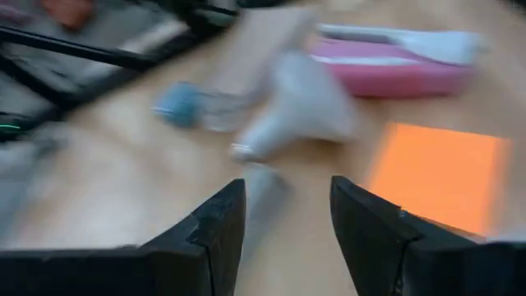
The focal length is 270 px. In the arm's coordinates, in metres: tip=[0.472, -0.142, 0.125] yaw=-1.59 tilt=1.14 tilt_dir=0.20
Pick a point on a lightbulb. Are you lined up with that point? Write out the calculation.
Lightbulb: at (300, 104)
Going straight down, the gripper lands at: (349, 274)
Error right in the picture ≈ 0.000 m
Error up in the picture ≈ 0.108 m
Picture right, in the arm's axes = (cos(yaw), sin(yaw)) = (cos(-1.59), sin(-1.59)) = (-0.019, -1.000)
Picture up, in the arm's axes = (-sin(yaw), cos(yaw)) = (1.000, -0.019)
Move = error right × picture right + error up × picture up = 0.000 × (-0.019, -1.000) + 0.108 × (1.000, -0.019) = (0.108, -0.002) m
Goal = tip + move = (0.472, -0.142) + (0.108, -0.002) = (0.580, -0.144) m
Length of the move = √(0.108² + (-0.002)²) = 0.108 m
Lined up (within 0.02 m)? 0.108 ≥ 0.02, so no
